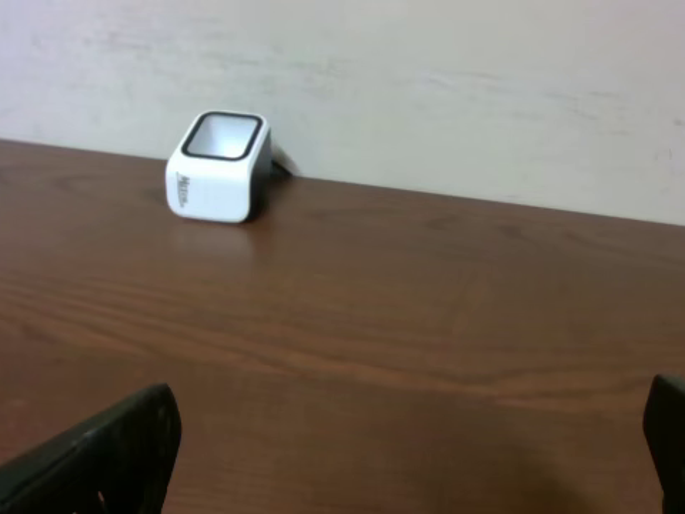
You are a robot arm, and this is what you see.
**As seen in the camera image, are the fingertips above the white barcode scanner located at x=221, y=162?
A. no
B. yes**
A. no

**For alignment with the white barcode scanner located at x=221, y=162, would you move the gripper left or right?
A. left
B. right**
A. left

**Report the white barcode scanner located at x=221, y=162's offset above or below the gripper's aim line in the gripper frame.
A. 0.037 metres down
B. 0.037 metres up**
A. 0.037 metres down

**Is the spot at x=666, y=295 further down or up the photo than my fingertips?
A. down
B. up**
B. up

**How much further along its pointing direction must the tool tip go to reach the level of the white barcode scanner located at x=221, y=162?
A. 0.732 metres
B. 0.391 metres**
B. 0.391 metres

